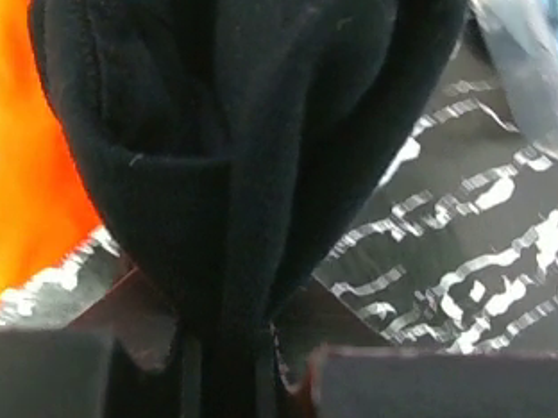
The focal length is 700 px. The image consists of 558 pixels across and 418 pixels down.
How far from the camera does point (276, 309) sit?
0.309ft

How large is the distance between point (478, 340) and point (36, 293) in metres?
0.277

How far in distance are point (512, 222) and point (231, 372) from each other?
0.396 meters

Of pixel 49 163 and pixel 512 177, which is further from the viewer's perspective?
pixel 512 177

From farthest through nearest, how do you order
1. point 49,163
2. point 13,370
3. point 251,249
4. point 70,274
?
point 70,274 → point 49,163 → point 251,249 → point 13,370

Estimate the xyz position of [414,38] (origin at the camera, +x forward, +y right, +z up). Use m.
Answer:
(0.100, 0.020, 0.025)

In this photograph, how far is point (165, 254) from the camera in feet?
0.305

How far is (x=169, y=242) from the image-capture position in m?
0.093

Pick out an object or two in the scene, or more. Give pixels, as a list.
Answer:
- black t-shirt (242, 61)

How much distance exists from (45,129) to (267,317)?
0.774 feet

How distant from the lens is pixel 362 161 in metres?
0.099

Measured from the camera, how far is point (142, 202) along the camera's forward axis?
0.304 feet

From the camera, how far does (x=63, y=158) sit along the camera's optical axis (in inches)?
11.99

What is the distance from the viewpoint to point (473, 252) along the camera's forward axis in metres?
0.446

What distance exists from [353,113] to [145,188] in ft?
0.102

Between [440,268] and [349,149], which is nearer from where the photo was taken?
[349,149]

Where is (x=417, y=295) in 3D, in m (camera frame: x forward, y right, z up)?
(0.440, 0.084, -0.052)

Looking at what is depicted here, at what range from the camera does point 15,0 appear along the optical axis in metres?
0.280
